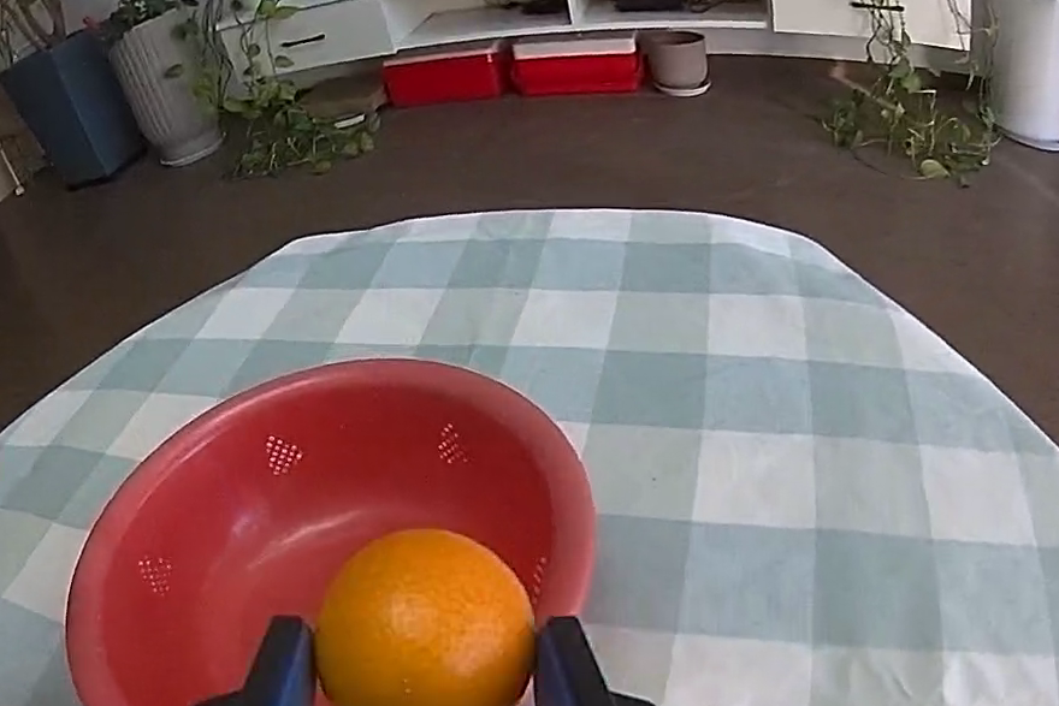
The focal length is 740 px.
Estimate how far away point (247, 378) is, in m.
0.430
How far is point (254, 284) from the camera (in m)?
0.503
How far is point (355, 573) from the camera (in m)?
0.123
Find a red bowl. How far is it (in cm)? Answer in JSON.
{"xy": [235, 524], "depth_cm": 32.1}
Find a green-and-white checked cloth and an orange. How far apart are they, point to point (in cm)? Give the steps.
Green-and-white checked cloth: at (863, 583), depth ≈ 24.7 cm
Orange: at (421, 644), depth ≈ 11.1 cm
Difference across the image ≈ 17.3 cm
Depth difference = 24.7 − 11.1 = 13.6 cm
Distance = √(difference across the image² + depth difference²) = √(17.3² + 13.6²) = 22.0 cm
